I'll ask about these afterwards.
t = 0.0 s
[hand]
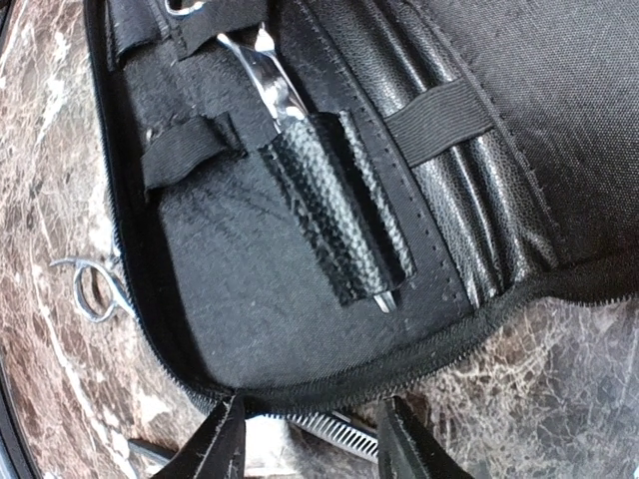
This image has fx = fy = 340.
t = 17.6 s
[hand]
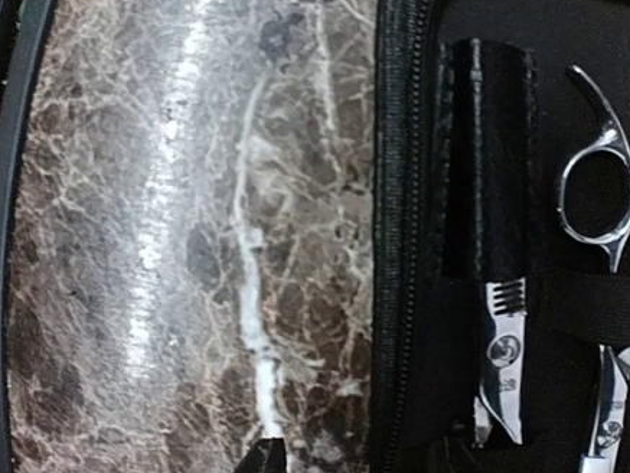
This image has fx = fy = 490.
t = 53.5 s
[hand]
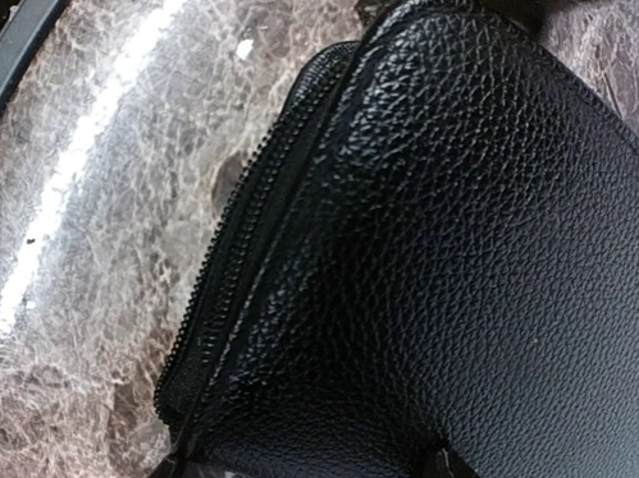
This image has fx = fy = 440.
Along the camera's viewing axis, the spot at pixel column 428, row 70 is 0.067 metres out.
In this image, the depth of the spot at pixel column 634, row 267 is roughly 0.086 metres.
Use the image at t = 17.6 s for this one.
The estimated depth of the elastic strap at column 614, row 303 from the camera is 0.100 metres.
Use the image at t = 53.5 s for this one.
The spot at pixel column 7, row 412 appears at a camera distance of 0.083 metres.
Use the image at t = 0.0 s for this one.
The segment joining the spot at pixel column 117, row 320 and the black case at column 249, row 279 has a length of 0.068 metres.
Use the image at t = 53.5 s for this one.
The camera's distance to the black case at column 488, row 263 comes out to 0.078 metres.
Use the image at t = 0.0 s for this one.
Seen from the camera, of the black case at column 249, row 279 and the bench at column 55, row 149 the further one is the bench.
